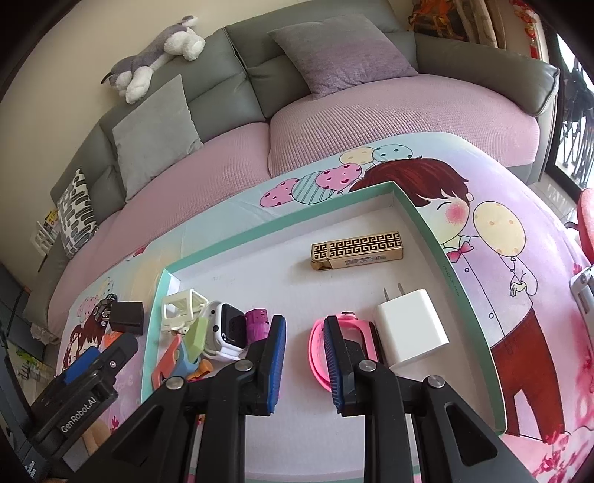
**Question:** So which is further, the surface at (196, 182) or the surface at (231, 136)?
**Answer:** surface at (231, 136)

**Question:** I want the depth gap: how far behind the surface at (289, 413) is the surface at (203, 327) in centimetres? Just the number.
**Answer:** 3.4

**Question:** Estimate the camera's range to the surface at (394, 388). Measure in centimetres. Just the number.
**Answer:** 6.3

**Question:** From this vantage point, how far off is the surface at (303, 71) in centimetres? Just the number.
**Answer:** 55.9

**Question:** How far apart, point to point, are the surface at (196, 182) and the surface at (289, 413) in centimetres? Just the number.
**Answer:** 52.4

